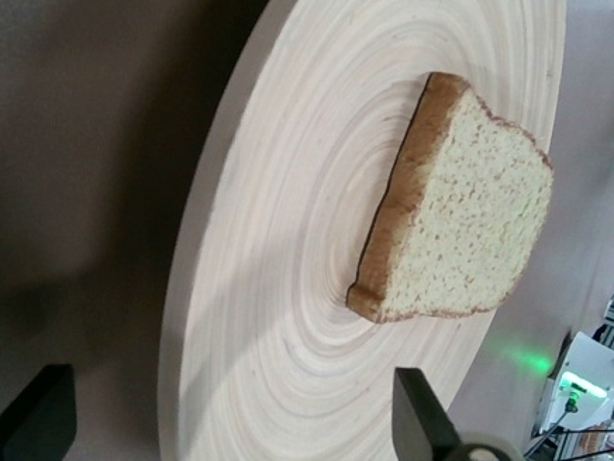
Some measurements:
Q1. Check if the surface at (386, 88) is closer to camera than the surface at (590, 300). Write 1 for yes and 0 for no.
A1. 1

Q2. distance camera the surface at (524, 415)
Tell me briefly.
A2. 0.992 meters, roughly.

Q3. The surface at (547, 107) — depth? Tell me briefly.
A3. Estimated at 0.332 meters.

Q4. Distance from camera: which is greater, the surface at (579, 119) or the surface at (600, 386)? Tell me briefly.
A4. The surface at (600, 386) is further away.

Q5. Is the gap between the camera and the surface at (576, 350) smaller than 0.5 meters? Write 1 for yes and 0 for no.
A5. 0

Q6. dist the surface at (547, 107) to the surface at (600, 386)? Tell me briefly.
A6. ~0.972 meters

